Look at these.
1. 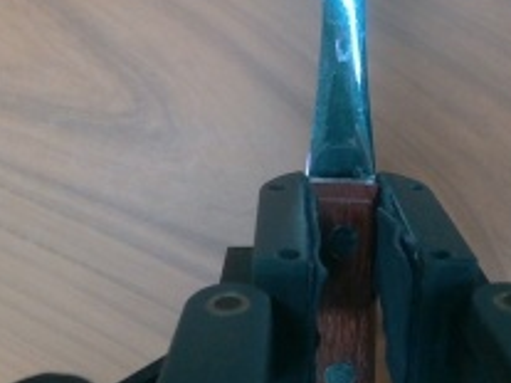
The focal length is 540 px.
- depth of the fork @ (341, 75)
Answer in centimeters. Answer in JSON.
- {"value_cm": 9.1}
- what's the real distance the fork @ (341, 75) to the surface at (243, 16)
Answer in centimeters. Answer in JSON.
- {"value_cm": 4.9}
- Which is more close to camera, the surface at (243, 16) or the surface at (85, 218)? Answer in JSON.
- {"value": "surface at (243, 16)"}
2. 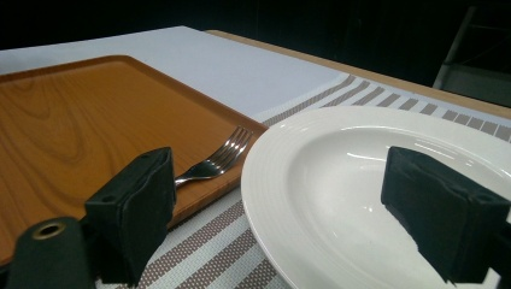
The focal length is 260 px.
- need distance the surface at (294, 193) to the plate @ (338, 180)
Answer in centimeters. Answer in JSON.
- {"value_cm": 4.8}
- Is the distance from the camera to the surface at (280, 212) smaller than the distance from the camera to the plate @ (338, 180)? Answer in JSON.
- {"value": true}
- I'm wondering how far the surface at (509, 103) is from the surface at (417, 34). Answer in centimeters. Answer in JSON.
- {"value_cm": 55.5}
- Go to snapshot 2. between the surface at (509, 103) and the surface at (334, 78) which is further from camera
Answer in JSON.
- {"value": "surface at (509, 103)"}
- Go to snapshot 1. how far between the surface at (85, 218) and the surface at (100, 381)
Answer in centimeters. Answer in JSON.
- {"value_cm": 4.9}
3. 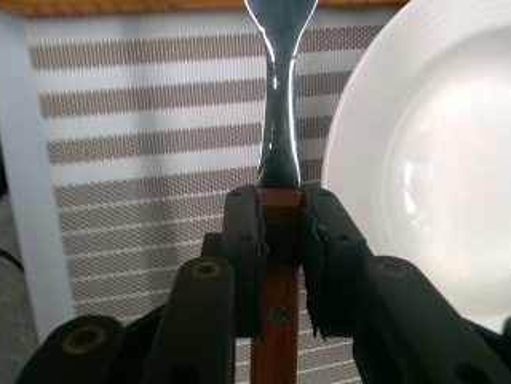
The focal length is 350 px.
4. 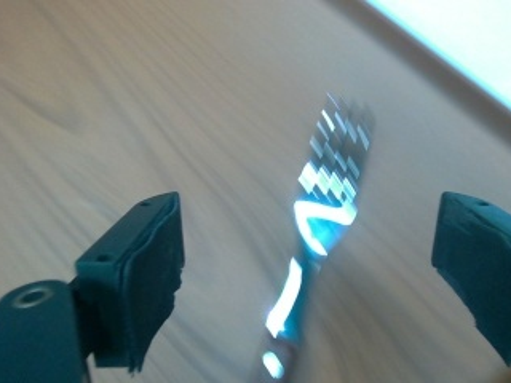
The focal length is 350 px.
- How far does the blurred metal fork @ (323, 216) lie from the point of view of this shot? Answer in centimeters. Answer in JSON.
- {"value_cm": 16.3}
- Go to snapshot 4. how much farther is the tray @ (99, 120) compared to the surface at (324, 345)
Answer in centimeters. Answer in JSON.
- {"value_cm": 4.3}
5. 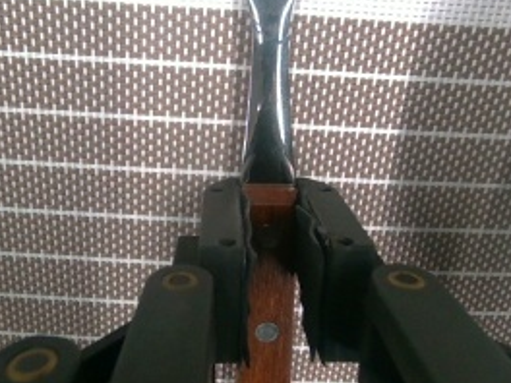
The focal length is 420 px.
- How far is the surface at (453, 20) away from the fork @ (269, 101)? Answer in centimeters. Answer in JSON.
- {"value_cm": 5.1}
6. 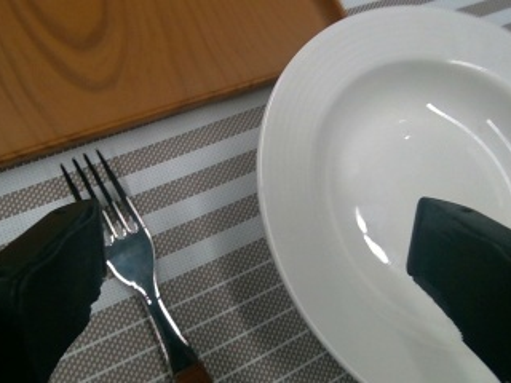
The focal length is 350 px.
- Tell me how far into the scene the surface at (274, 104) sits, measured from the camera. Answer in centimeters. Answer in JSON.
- {"value_cm": 16.4}
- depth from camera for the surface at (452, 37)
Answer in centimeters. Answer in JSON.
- {"value_cm": 20.5}
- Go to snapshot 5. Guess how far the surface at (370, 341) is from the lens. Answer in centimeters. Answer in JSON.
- {"value_cm": 7.2}
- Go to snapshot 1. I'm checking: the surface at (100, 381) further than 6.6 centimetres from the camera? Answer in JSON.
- {"value": true}
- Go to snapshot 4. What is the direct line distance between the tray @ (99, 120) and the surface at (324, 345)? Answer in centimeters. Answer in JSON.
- {"value_cm": 16.3}
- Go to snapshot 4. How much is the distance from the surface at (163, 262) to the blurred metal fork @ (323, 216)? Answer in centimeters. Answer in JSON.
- {"value_cm": 9.7}
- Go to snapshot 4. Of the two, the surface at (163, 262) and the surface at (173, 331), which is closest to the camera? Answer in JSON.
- {"value": "surface at (163, 262)"}
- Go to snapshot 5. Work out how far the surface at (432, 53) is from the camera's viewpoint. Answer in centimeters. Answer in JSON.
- {"value_cm": 10.2}
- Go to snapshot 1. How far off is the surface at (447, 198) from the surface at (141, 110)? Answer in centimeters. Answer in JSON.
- {"value_cm": 8.0}
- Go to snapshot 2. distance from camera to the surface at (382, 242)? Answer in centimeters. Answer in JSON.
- {"value_cm": 16.0}
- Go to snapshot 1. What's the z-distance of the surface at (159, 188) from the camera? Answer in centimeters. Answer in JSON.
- {"value_cm": 14.4}
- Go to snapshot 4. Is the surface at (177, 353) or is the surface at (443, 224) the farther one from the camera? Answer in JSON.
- {"value": "surface at (177, 353)"}
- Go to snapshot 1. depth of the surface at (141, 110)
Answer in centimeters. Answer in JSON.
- {"value_cm": 14.1}
